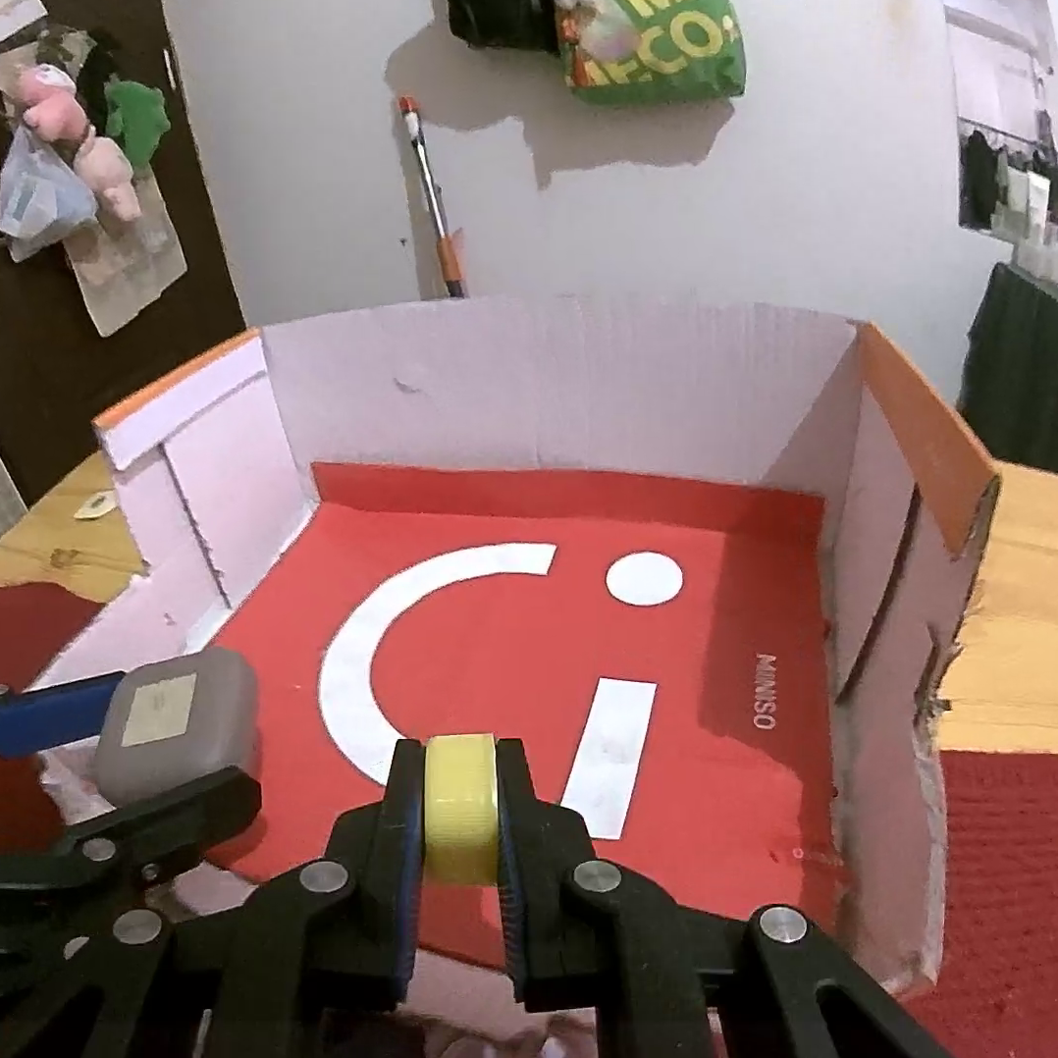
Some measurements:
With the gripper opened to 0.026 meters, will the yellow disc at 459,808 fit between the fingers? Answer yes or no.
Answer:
yes
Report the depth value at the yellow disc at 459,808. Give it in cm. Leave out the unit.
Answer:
9.9
